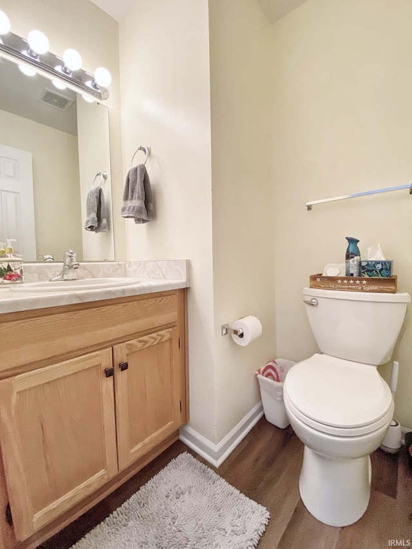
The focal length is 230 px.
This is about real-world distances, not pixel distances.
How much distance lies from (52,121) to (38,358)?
49.4 inches

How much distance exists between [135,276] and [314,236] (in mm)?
1136

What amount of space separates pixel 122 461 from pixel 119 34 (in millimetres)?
2408

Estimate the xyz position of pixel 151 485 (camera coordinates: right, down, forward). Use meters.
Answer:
(-0.23, 0.90, 0.98)

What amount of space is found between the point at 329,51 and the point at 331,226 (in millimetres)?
991

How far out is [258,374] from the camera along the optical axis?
1.37 meters

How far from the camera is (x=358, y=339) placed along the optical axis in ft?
3.48

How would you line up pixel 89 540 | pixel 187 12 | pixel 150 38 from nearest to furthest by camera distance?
pixel 89 540, pixel 187 12, pixel 150 38

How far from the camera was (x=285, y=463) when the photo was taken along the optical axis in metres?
1.08

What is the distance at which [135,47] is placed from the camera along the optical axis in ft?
4.56

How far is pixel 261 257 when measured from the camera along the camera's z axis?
1433 mm

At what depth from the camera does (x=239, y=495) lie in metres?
0.93

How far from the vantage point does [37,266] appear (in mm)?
1155

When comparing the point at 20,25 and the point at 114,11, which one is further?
the point at 114,11

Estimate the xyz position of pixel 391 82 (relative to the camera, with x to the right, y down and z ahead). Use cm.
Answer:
(92, -96, 114)

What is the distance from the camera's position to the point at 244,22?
1.23 meters

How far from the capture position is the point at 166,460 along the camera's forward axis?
3.67ft

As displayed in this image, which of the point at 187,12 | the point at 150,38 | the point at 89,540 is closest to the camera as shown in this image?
the point at 89,540

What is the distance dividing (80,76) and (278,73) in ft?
3.99

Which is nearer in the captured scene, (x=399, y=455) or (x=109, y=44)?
(x=399, y=455)

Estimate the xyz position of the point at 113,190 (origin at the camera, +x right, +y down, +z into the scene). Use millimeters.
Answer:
(-609, -556, 1514)

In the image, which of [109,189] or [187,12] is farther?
[109,189]

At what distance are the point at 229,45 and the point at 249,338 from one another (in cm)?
143
